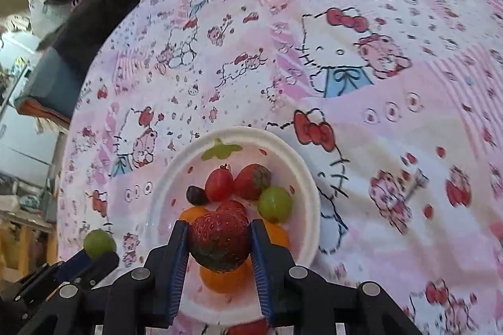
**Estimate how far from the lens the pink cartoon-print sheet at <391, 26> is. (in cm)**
18.1

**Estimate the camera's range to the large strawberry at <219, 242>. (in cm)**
10.9

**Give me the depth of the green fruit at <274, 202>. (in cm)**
20.2

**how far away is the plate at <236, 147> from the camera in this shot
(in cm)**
25.9

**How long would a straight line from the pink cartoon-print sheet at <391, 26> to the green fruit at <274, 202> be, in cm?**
22.6

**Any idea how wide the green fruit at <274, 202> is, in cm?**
3.0

